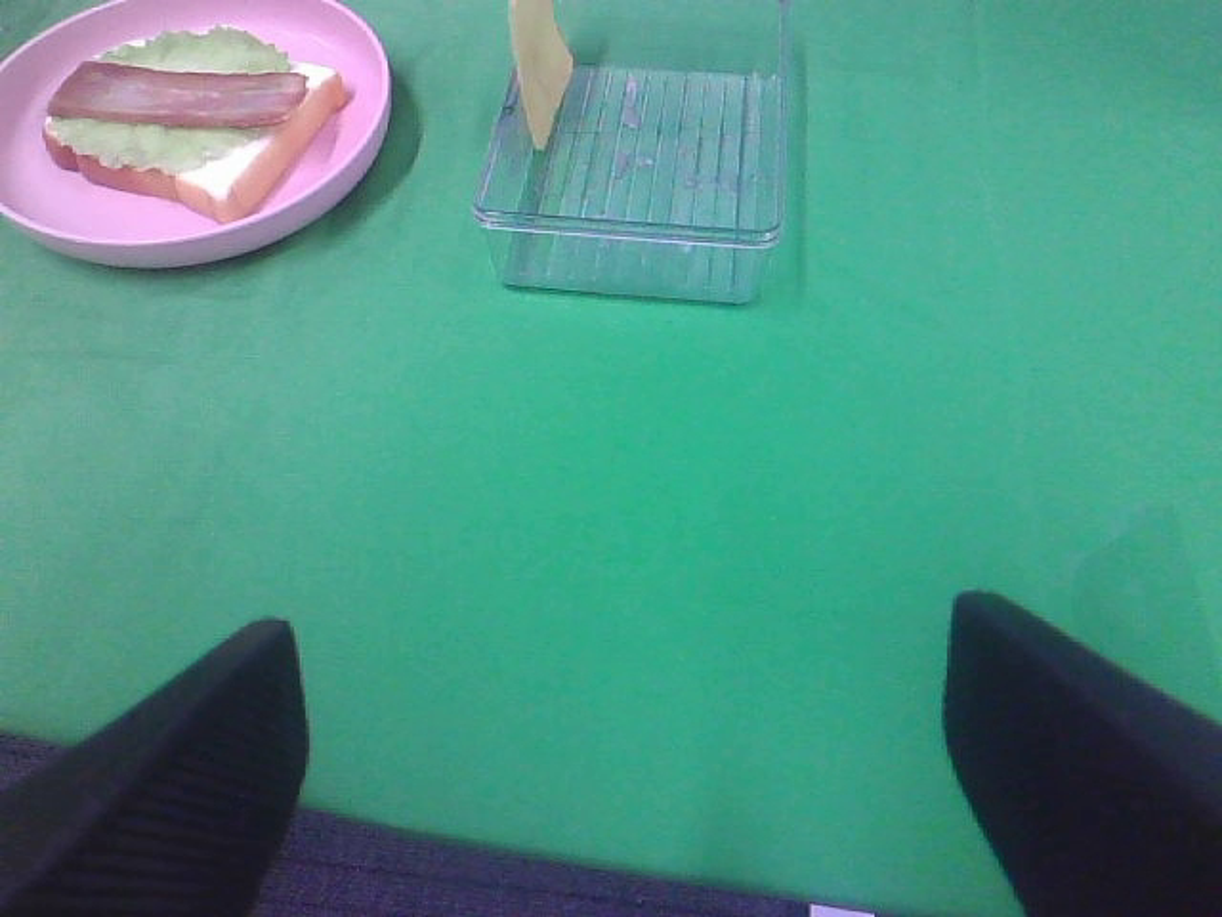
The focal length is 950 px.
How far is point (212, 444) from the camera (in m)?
0.400
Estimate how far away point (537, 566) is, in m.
0.366
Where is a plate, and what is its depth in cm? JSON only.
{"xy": [79, 218], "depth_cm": 46.8}
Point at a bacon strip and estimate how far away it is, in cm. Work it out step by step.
Position in the image: (104, 90)
Endpoints: (57, 89), (299, 103)
Apparent span = sqrt((299 - 57)**2 + (103 - 89)**2) = 242 px
True span ~ 12.6 cm
Depth = focal length * true span / apparent span = 950 * 12.6 / 242 = 49.5 cm
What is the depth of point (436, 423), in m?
0.404
